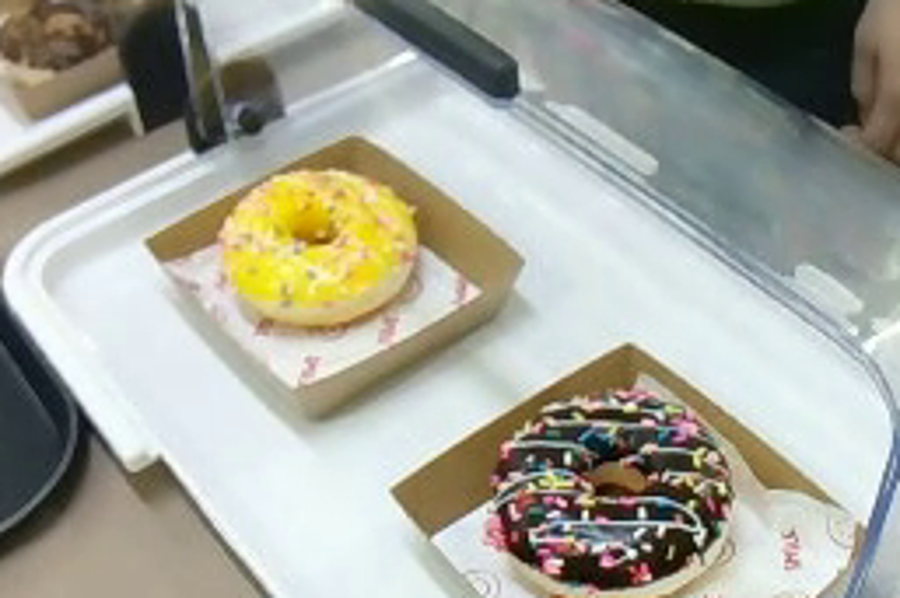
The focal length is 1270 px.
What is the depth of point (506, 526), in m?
0.474
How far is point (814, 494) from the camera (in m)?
0.489
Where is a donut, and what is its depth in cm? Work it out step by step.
Position in the image: (611, 477)
Edge pixels: (499, 516), (731, 480)
Apparent span = √((731 - 499)² + (516 - 480)²) = 235 px
Real span ≈ 8.9 cm
Depth = focal length × real span / apparent span = 1270 × 8.9 / 235 = 48.1 cm
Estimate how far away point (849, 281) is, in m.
0.349
